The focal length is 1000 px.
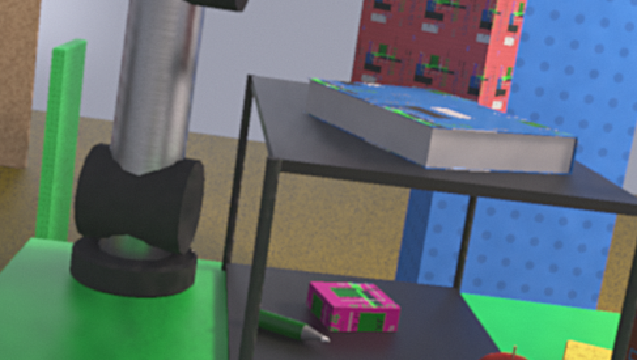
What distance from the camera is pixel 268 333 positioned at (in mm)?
1008

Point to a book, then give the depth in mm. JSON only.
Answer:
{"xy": [441, 128], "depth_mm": 761}

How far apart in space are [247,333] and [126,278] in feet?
1.194

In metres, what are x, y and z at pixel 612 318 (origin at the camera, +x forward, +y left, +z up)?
(1.252, -0.373, -0.176)

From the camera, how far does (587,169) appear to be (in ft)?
2.859

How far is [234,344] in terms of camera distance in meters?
0.965

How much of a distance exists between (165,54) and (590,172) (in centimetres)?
46.2

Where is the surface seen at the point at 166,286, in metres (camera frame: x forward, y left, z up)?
(1.086, 0.164, -0.115)

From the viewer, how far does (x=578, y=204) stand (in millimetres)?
745

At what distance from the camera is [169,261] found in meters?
1.106

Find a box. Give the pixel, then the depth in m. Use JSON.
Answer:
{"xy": [352, 306], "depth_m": 1.038}

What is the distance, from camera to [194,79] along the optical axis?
109.4cm

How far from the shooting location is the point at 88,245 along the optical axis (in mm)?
1118

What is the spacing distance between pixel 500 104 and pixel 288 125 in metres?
0.271

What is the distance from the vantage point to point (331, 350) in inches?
38.89

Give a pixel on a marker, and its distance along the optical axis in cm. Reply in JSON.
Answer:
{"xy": [288, 327], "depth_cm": 99.7}
